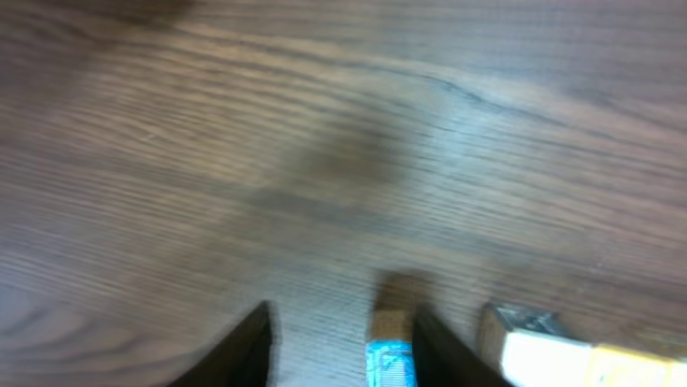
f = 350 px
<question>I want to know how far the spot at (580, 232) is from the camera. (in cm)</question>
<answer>15.6 centimeters</answer>
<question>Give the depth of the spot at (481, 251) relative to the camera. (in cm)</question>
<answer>16.2 centimeters</answer>
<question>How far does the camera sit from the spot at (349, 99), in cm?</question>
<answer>16.3 centimeters</answer>
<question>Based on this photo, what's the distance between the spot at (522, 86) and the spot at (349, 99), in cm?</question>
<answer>7.7 centimeters</answer>
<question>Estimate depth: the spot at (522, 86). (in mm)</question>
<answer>154 millimeters</answer>
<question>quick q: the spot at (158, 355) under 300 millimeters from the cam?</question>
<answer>Yes</answer>
